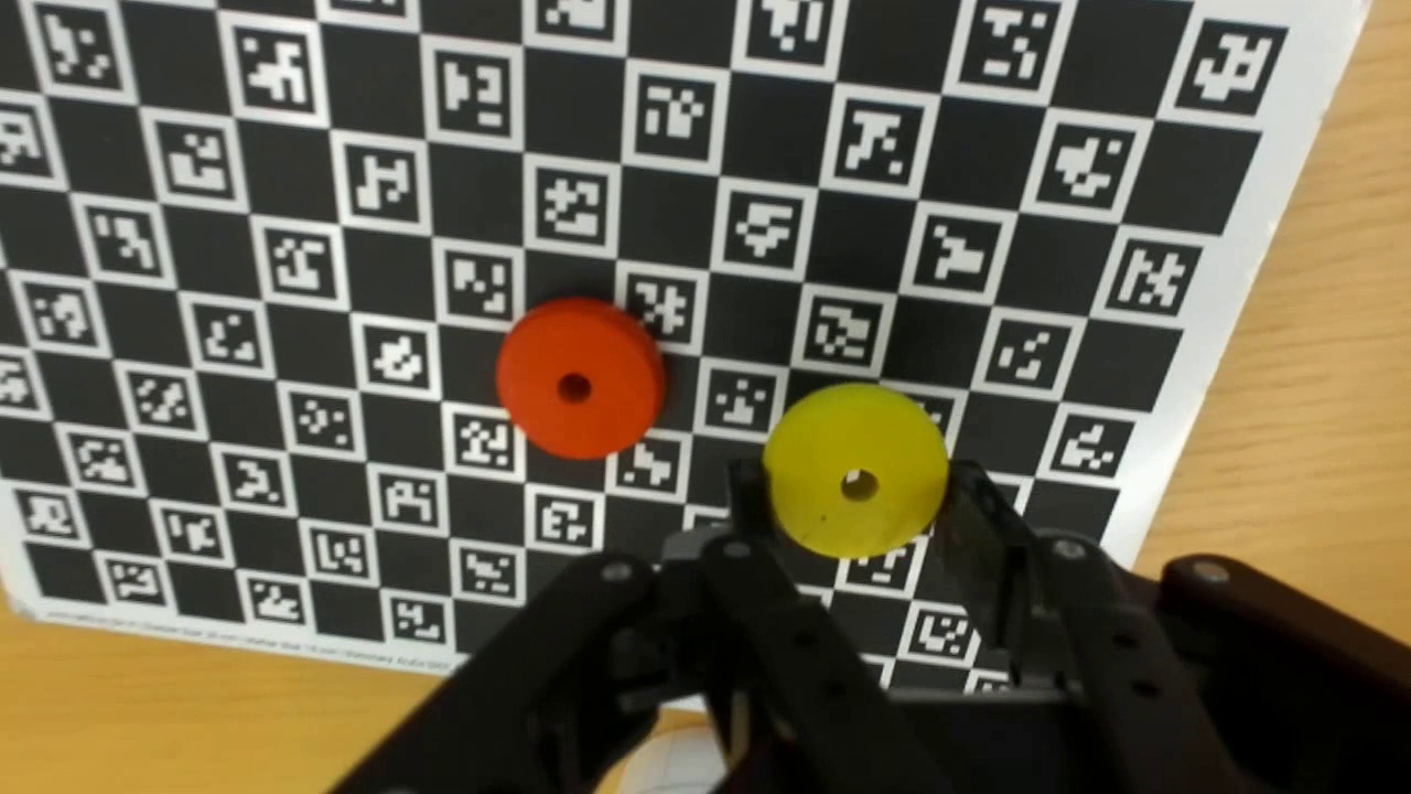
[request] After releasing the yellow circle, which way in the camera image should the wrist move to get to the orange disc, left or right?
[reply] left
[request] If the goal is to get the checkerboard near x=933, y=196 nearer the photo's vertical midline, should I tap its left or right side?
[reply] right
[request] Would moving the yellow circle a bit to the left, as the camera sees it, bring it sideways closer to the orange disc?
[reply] yes
